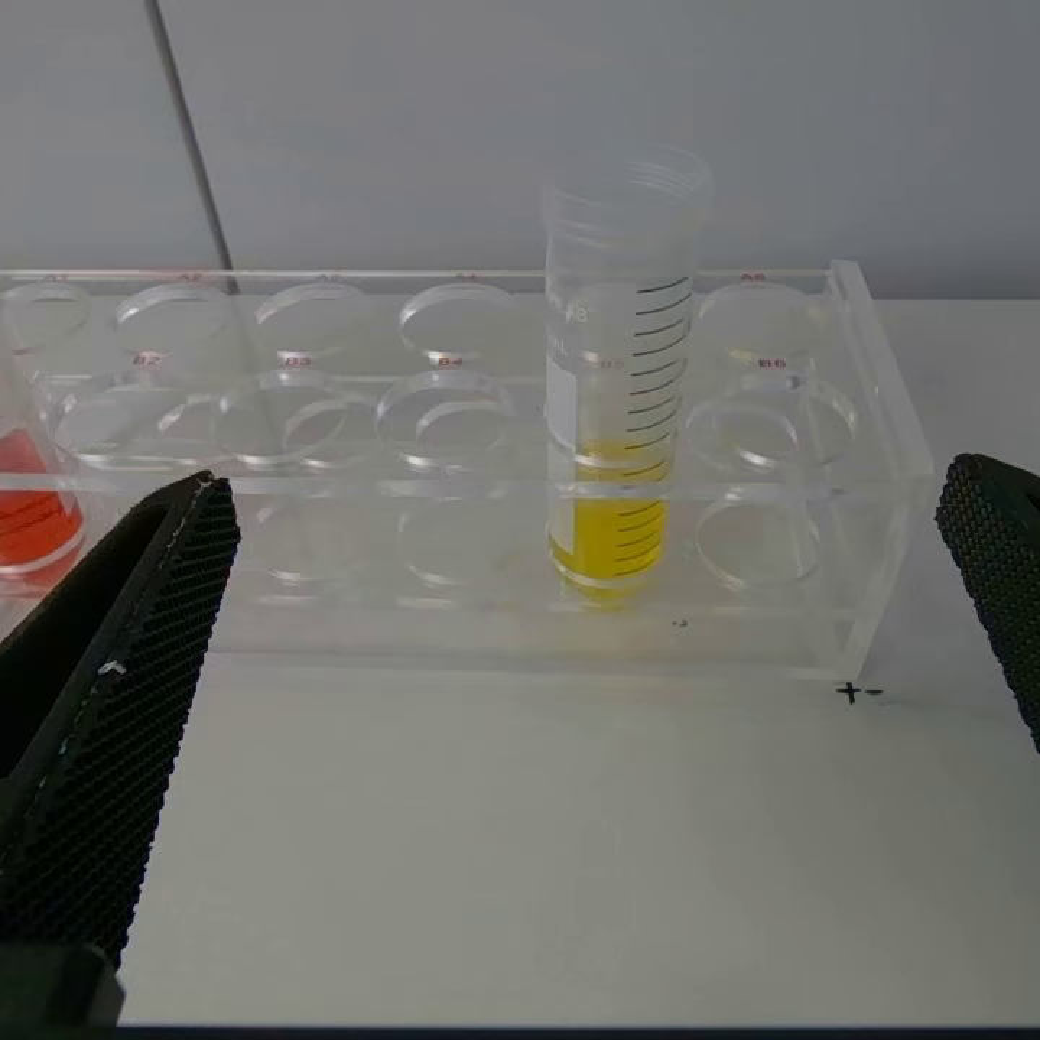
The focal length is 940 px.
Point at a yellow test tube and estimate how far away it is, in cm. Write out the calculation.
Position in the image: (617, 376)
Opposite edges: (548, 366), (683, 380)
Span in the image = √((683 − 548)² + (380 − 366)²) = 136 px
True span ≈ 2.6 cm
Distance from the camera = focal length × true span / span in the image = 940 × 2.6 / 136 = 18.0 cm
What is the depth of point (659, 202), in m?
0.16
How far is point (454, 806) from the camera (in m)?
0.22
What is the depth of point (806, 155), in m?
0.33
